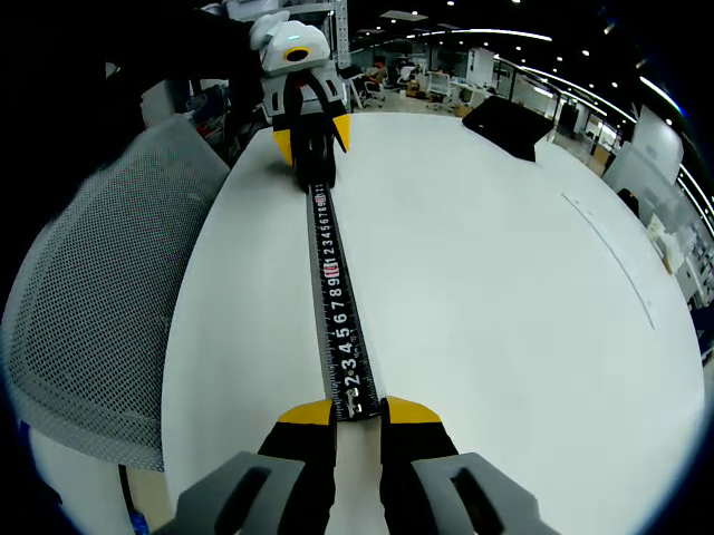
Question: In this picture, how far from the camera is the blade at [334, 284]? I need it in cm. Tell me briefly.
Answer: Depth: 17.3cm.

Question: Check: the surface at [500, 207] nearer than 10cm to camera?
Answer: Nope.

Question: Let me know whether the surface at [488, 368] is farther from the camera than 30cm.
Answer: Nope.

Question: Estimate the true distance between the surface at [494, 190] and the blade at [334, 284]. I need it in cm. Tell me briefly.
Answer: Approximately 26.5cm.

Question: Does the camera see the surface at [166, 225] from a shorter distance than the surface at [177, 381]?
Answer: Nope.

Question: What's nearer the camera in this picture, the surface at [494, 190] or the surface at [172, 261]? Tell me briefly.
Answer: The surface at [172, 261], I think.

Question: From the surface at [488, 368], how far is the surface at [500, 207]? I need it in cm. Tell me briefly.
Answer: approx 20.8cm

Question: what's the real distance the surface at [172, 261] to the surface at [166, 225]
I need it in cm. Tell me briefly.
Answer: Best guess: 4.7cm.

